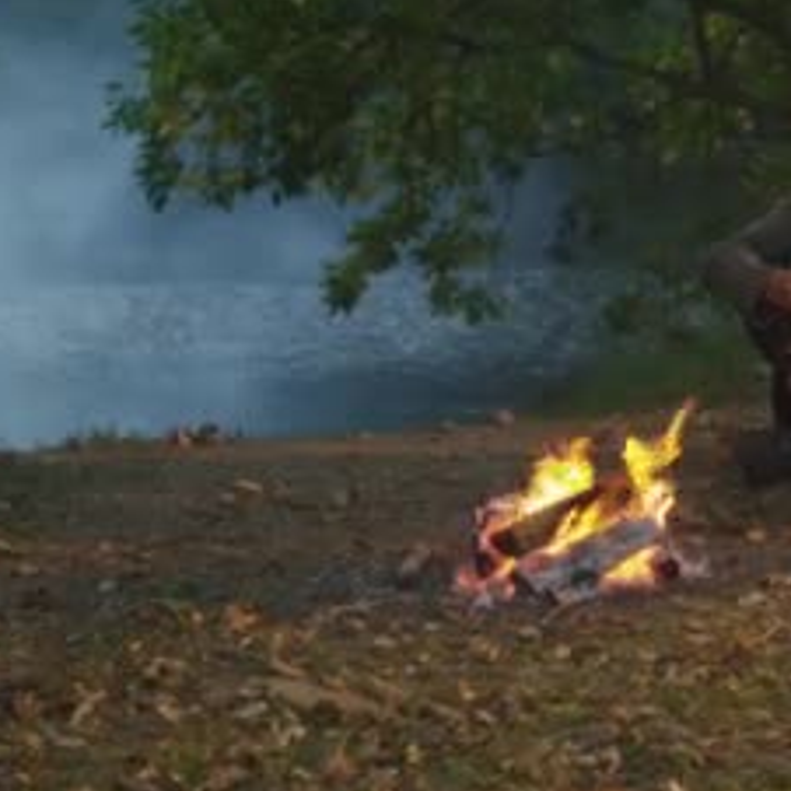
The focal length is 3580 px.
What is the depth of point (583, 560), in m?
9.06
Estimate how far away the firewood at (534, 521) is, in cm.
914.8
